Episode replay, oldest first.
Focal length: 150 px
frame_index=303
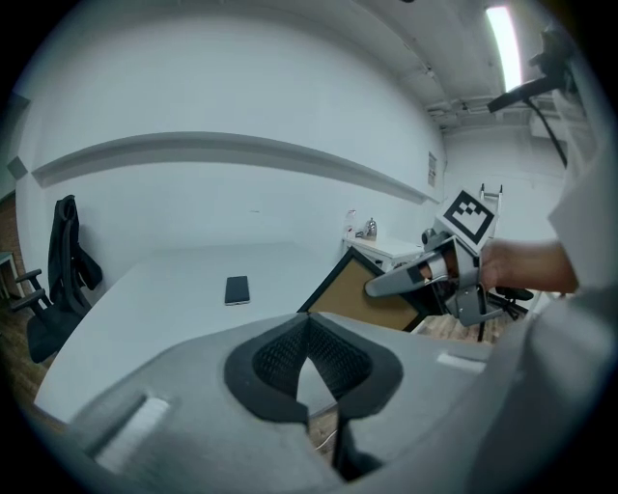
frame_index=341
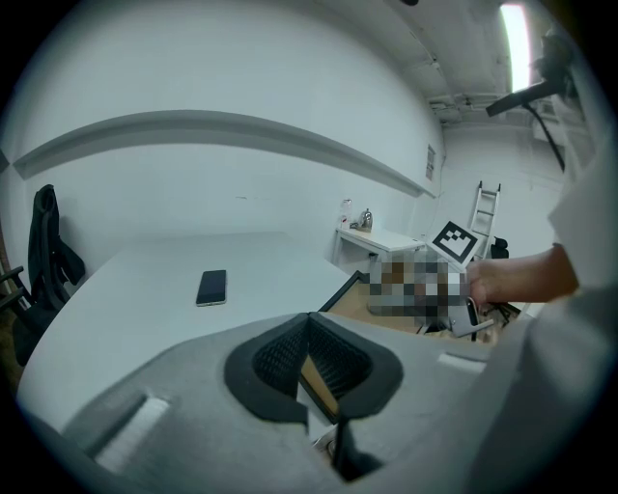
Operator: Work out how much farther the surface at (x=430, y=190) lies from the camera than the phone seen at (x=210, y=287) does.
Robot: About 1.684 m.
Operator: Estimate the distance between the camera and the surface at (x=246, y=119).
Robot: 0.691 m, roughly.
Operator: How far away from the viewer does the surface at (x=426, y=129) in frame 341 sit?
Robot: Around 1.554 m.
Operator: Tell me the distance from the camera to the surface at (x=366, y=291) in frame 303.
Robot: The surface at (x=366, y=291) in frame 303 sits about 0.178 m away.
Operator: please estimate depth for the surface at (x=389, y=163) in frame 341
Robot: Looks like 1.341 m.
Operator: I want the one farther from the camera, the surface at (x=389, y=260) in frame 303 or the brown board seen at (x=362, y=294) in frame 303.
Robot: The surface at (x=389, y=260) in frame 303 is farther.
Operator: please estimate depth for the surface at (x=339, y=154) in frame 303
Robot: The surface at (x=339, y=154) in frame 303 sits about 1.038 m away.
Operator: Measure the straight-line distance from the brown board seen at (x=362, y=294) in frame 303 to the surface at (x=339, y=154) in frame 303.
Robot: Around 1.175 m.
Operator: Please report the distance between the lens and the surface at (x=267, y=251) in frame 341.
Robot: I'd estimate 0.711 m.
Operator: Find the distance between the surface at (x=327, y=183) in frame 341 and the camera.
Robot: 1.227 m.
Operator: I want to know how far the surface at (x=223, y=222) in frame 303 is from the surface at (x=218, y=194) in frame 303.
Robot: Somewhere around 0.194 m.
